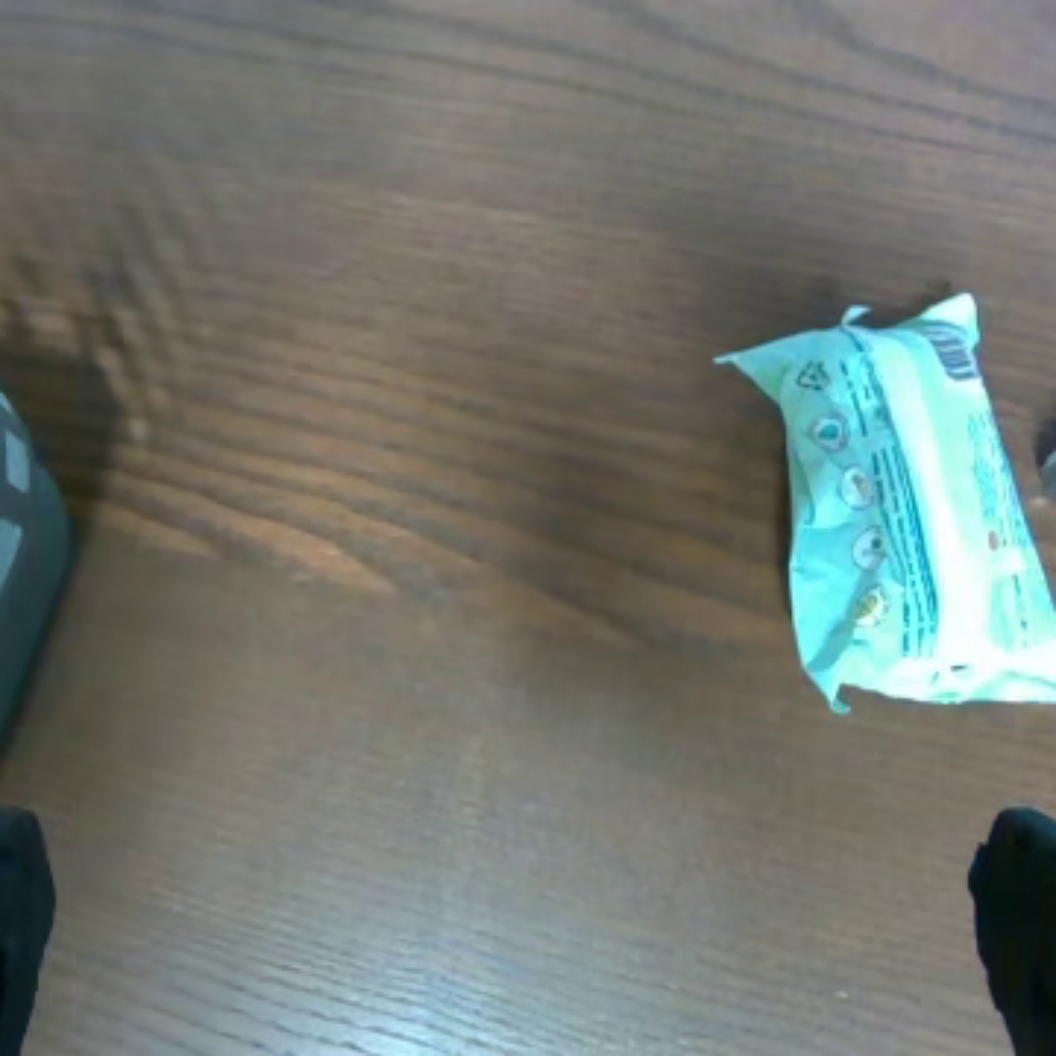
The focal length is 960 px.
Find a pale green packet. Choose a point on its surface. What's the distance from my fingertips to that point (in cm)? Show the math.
Where the fingertips would meet: pixel (497, 867), depth ≈ 9.5 cm
Pale green packet: pixel (925, 620), depth ≈ 24.7 cm
Forward = object depth - fingertip depth = 24.7 - 9.5 = 15.2 cm
Right of the fingertips ≈ 11.0 cm
Down from the fingertips ≈ -1.0 cm
Distance = √(forward² + right² + down²) = √(15.2² + 11.0² + (-1.0)²) = 18.8 cm
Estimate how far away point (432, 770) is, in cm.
28.3
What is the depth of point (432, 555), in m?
0.302
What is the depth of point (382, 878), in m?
0.276
